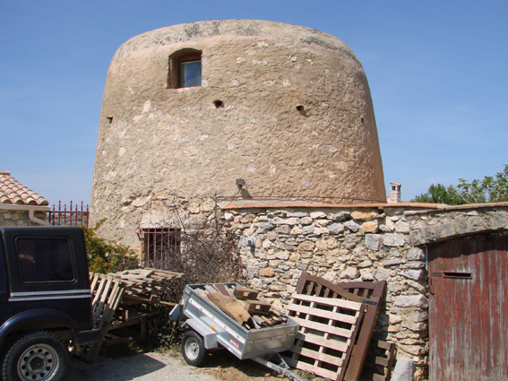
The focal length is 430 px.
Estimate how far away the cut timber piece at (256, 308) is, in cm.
599.4
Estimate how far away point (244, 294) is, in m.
6.37
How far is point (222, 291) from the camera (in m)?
6.54
